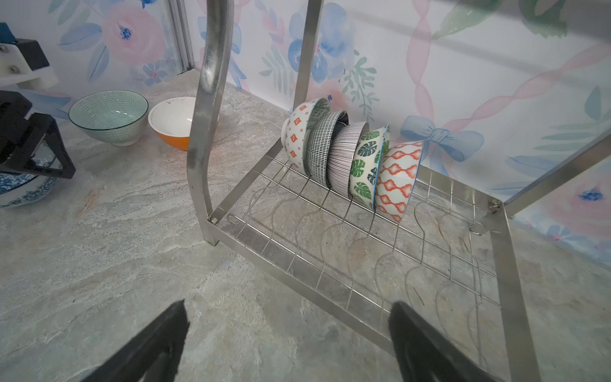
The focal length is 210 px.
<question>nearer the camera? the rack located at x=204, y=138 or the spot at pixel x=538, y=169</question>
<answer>The rack located at x=204, y=138 is closest.</answer>
